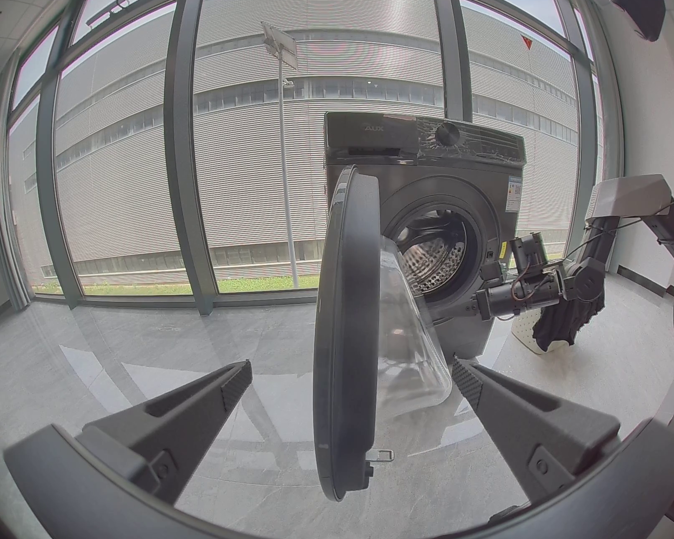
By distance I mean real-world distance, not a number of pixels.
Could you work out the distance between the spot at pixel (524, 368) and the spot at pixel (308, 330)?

96.9 centimetres

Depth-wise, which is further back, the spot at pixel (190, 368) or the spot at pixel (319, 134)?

The spot at pixel (319, 134)

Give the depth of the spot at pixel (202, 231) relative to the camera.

110.8 centimetres

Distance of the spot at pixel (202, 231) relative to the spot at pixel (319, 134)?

83.3 centimetres

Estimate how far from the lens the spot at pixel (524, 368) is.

65.4 centimetres

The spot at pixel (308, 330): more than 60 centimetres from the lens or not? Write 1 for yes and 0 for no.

1

